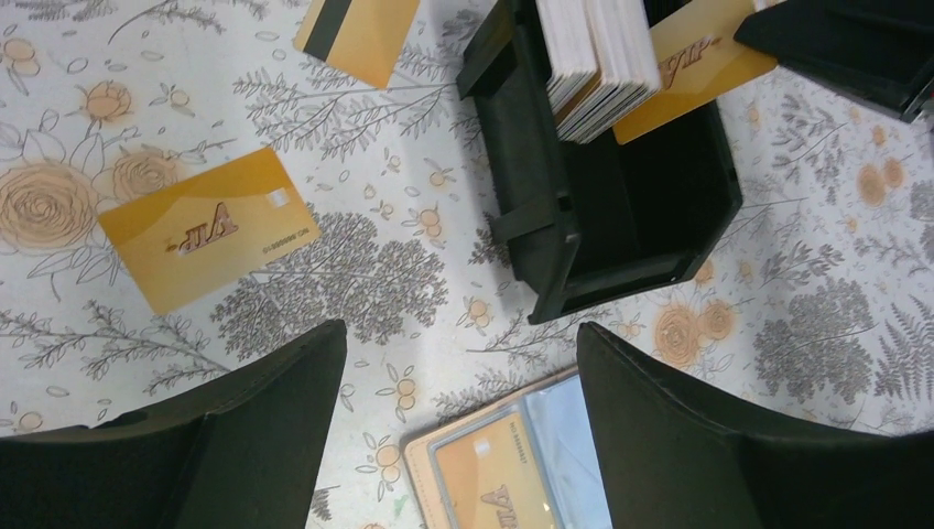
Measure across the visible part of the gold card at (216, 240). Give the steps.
Actual size ≈ 5.4 cm
Edge pixels: (186, 180), (236, 279)
Size in pixels = √((236 - 186)² + (279 - 180)²) = 111 px
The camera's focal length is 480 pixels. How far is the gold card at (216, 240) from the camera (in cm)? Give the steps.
Depth = focal length · actual size / size in pixels = 480 · 5.4 / 111 = 23.4 cm
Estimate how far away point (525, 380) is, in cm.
28.7
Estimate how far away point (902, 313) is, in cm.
43.4
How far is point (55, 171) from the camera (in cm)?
21.1
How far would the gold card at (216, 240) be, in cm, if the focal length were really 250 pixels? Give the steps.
Depth = focal length · actual size / size in pixels = 250 · 5.4 / 111 = 12.2 cm
